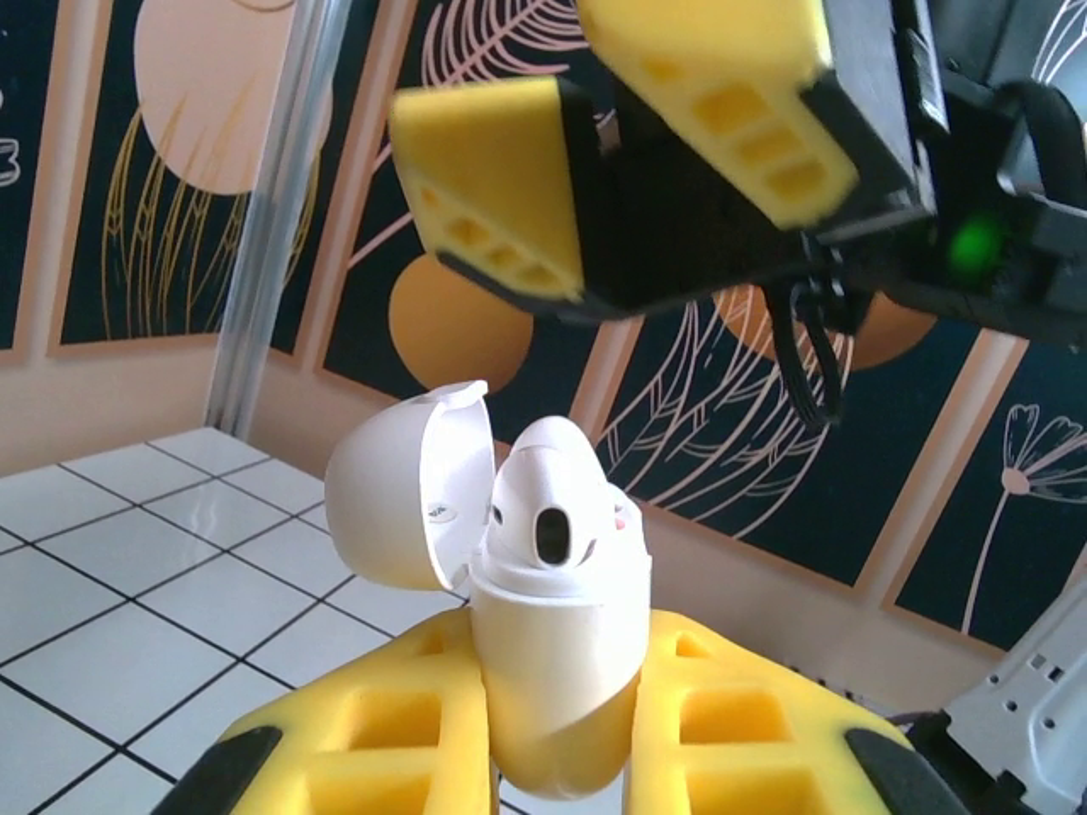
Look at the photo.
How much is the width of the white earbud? 1.4 centimeters.
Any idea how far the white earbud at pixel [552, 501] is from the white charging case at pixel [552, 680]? 1.9 centimeters.
